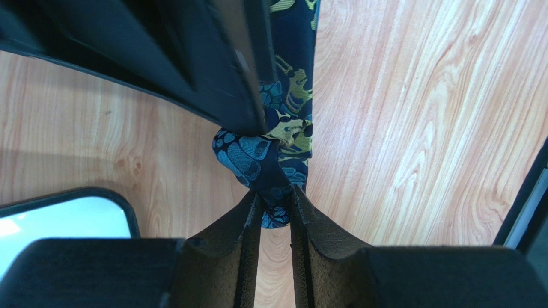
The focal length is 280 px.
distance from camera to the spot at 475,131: 0.185 m
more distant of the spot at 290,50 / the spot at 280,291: the spot at 280,291
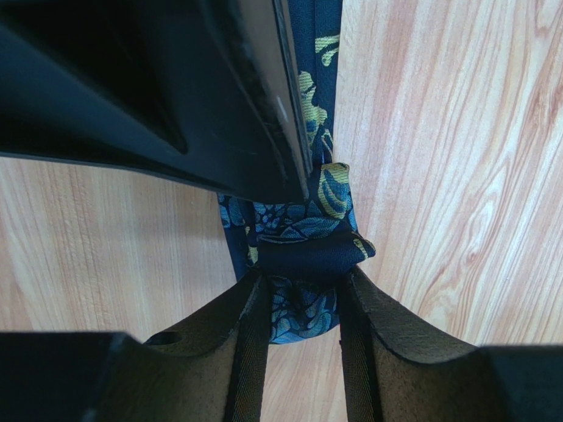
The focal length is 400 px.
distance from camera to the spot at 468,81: 0.137 m
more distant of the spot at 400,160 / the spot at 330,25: the spot at 400,160
